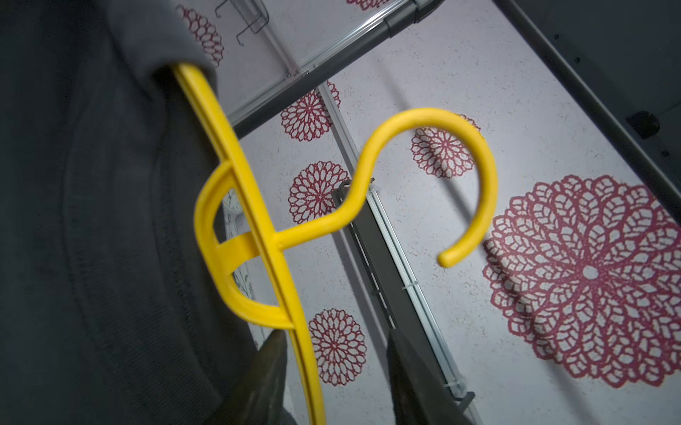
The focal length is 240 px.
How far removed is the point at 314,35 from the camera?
0.706 meters

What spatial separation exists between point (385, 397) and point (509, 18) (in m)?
0.704

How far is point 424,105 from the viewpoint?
2.122 feet

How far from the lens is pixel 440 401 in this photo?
6.1 cm

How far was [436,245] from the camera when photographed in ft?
1.896

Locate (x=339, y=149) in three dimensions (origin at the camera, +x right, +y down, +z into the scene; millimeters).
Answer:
(7, -163, 708)

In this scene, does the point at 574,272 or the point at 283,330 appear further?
the point at 574,272

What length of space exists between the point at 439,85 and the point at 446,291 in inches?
19.65

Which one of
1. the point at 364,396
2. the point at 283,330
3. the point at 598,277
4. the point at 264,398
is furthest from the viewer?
the point at 364,396

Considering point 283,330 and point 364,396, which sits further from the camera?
point 364,396

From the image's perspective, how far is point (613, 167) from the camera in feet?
1.628

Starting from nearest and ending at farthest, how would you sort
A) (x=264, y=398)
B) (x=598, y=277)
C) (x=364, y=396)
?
(x=264, y=398) → (x=598, y=277) → (x=364, y=396)

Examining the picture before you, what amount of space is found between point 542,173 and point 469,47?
36.1 cm

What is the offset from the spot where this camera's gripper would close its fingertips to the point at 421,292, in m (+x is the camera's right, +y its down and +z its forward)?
(0.193, 0.130, 0.452)

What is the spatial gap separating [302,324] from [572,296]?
64.2cm

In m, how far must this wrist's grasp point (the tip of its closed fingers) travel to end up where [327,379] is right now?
0.630

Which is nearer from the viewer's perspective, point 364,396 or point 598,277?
point 598,277

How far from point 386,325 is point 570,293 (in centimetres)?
38.8

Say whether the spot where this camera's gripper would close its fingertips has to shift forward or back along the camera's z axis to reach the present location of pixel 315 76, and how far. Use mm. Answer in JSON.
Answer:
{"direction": "forward", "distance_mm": 276}

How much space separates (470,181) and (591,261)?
0.270m

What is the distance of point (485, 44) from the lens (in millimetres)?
622

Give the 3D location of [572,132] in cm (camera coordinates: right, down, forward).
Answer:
(52.4, -15.6, 52.9)

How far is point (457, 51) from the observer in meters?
0.643

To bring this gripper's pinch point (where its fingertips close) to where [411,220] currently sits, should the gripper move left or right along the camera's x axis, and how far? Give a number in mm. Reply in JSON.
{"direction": "right", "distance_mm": 188}

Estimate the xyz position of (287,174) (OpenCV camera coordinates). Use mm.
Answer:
(-159, -98, 749)

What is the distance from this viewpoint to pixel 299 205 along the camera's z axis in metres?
0.718

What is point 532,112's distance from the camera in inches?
22.08
